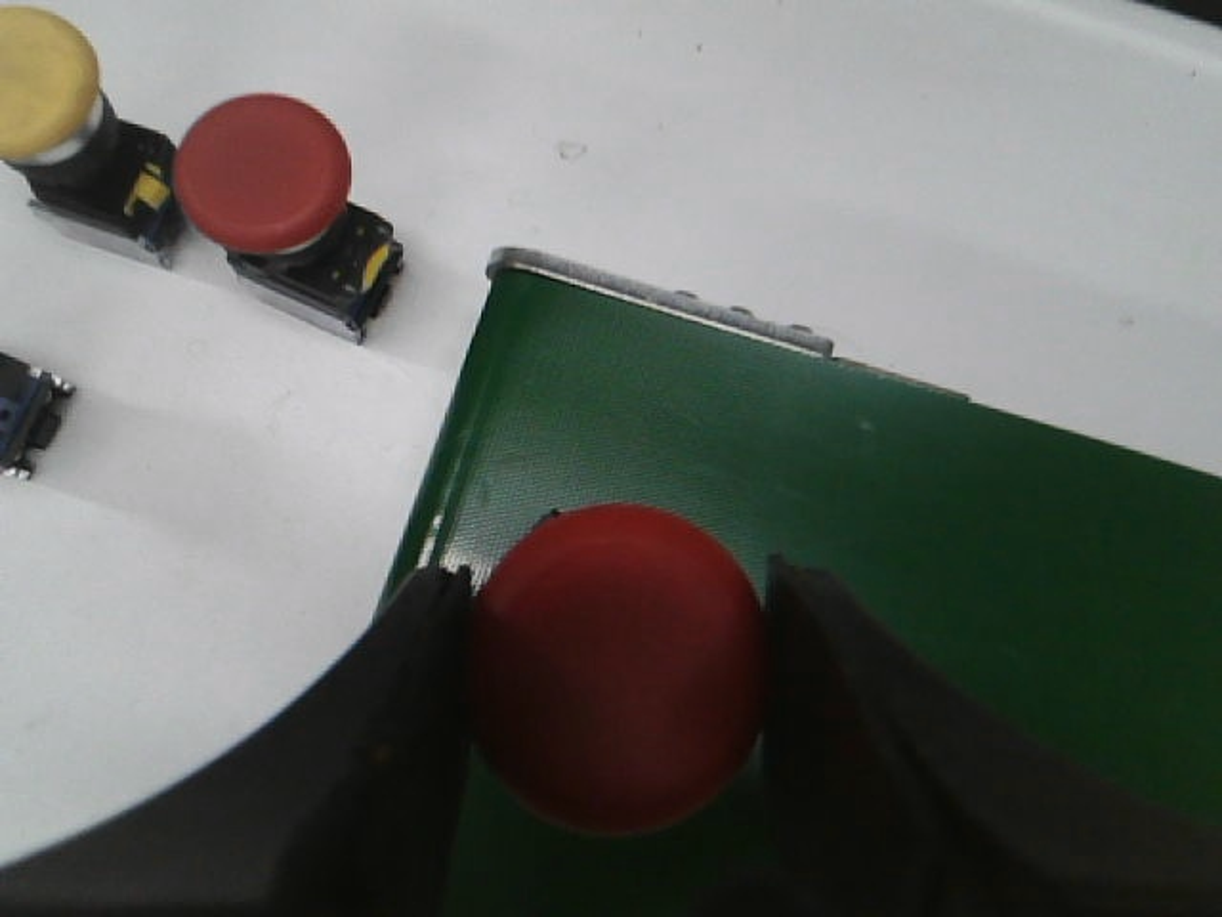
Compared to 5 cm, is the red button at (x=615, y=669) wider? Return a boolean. false
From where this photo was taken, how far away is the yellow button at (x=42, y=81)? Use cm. Its depth is about 20.7 cm.
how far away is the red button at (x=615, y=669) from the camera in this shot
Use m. Roughly 0.115 m from the viewpoint.
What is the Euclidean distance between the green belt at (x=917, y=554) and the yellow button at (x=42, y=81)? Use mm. Roughly 218 mm in a straight line.
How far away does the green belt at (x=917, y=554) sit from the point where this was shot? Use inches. Roughly 8.0 in from the viewpoint.
